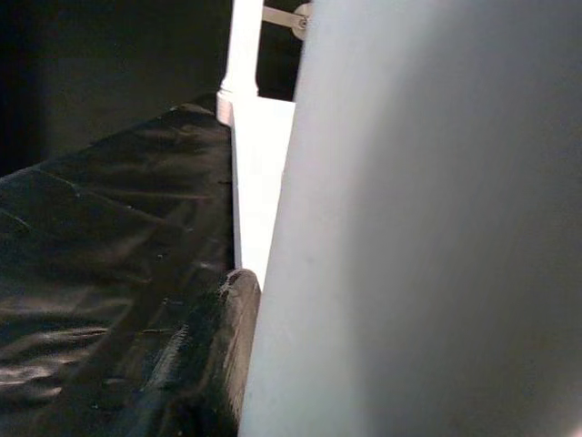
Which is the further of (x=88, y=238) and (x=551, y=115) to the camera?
(x=88, y=238)

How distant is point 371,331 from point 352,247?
0.050 ft

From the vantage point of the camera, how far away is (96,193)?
0.846 ft

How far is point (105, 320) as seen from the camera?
182mm

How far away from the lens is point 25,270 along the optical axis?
0.618 feet

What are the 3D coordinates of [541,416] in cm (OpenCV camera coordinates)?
(4.2, 3.3, 6.2)

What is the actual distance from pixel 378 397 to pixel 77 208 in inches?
9.26

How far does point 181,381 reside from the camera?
59 millimetres

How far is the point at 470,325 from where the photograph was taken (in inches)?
2.37

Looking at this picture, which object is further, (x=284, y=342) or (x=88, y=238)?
(x=88, y=238)

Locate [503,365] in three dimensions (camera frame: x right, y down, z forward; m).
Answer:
(0.035, 0.024, 0.062)

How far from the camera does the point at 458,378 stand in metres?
0.063

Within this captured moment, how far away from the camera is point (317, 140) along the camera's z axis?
0.206 ft

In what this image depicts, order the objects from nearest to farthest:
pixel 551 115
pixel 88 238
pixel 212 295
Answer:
pixel 551 115
pixel 212 295
pixel 88 238

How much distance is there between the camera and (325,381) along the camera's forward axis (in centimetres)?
6.4

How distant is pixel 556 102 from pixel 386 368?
4.8cm

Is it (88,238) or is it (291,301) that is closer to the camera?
(291,301)

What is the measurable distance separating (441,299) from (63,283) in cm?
19.6

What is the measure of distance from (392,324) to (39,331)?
0.560 feet

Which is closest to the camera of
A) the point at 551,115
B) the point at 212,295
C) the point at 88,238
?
the point at 551,115

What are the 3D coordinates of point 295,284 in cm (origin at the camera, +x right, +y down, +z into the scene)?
(0.0, 1.1, 6.3)

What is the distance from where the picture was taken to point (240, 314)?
0.244ft
